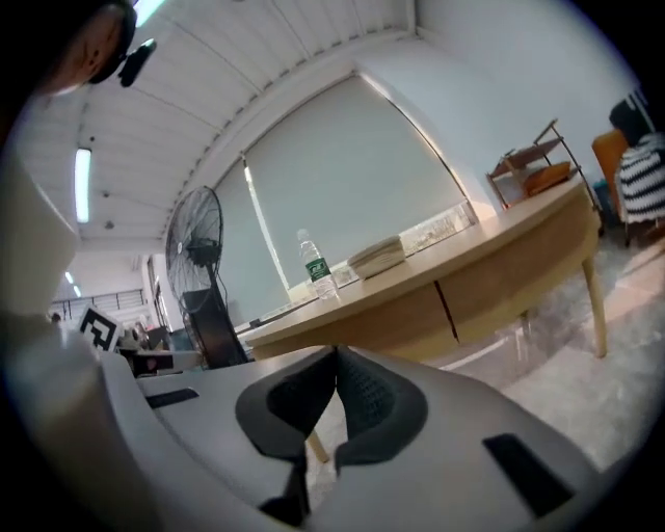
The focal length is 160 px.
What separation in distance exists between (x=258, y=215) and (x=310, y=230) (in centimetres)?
77.9

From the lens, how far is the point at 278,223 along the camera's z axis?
65.49 inches

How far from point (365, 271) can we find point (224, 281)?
2.324 meters

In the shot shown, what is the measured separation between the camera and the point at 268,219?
1714 mm

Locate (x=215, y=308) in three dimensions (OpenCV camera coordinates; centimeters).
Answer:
(-149.3, 53.4, 168.3)

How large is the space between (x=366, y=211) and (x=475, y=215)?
0.979 metres

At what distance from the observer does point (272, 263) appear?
5.642 feet

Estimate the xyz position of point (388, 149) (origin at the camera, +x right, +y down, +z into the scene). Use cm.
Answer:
(51.2, -109.9, 123.3)

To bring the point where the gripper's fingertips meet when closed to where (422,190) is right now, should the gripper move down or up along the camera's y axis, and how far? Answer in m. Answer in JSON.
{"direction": "up", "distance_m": 0.699}

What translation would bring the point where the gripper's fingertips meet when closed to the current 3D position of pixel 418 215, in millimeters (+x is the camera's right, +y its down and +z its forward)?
(719, -477, 1089)

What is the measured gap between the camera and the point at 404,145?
46.48 inches

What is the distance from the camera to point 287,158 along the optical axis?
63.04 inches

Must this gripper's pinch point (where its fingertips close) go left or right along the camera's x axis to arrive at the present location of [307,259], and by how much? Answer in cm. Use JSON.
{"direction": "left", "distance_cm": 7.6}

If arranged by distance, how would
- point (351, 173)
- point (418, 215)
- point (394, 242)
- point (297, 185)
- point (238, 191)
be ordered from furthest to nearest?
point (238, 191) → point (297, 185) → point (351, 173) → point (418, 215) → point (394, 242)

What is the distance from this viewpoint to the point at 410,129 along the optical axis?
1141 millimetres

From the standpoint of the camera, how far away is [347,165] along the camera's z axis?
1.372 metres

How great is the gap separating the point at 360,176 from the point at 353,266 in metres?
1.143

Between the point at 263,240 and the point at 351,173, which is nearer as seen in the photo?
the point at 351,173

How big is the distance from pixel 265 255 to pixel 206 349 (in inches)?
53.75

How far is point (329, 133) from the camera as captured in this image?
141.3 cm

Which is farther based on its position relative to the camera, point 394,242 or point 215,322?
point 215,322

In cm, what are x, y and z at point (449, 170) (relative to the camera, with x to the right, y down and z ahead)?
(101.9, -83.7, 107.1)

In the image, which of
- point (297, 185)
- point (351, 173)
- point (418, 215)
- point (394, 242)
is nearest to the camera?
point (394, 242)

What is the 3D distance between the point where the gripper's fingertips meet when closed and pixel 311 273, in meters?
0.378

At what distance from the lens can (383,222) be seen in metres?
1.296

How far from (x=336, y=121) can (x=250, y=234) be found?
1.682m

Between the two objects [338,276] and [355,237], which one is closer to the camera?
[355,237]
